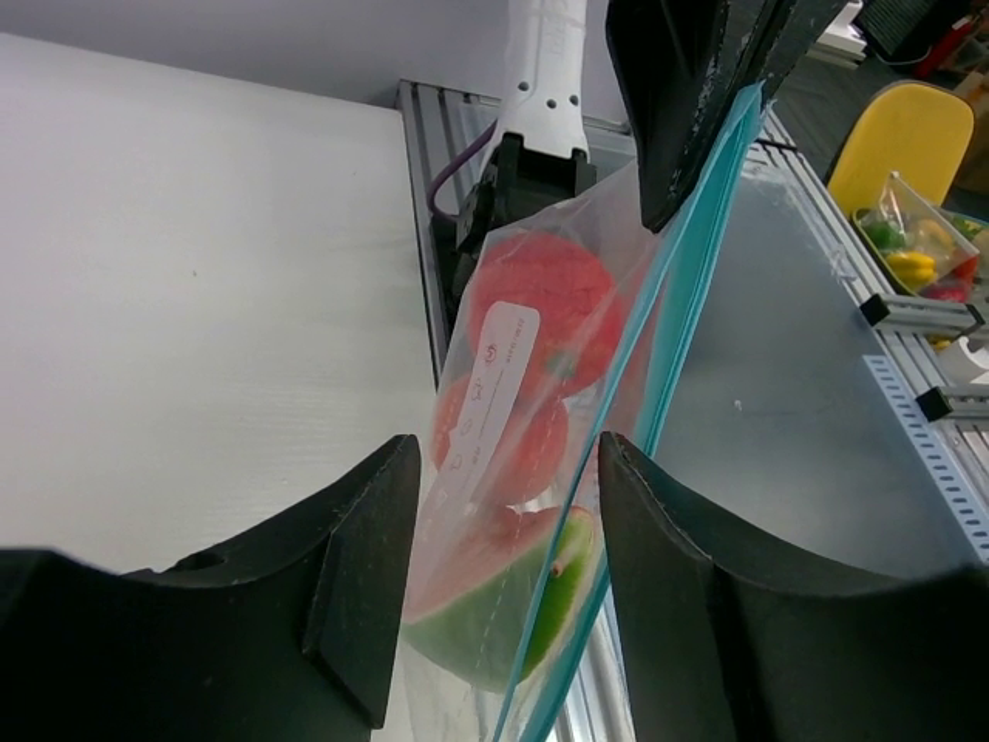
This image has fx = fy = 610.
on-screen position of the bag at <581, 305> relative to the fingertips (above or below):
Above
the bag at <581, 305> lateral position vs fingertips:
Right by 0.02 metres
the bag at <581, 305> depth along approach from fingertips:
0.06 metres
